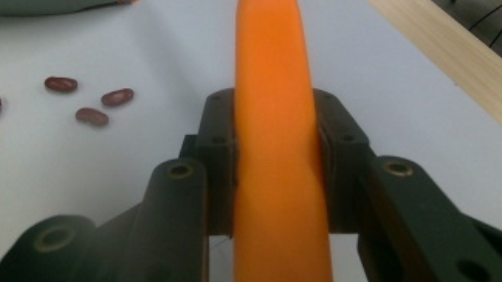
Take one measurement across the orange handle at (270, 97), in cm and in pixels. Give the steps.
Actual size ≈ 1.9 cm
Edge pixels: (236, 97), (312, 97)
Size in pixels = 312 − 236 = 76 px
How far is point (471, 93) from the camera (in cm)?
25.9
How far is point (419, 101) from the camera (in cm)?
21.7
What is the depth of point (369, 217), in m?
0.07
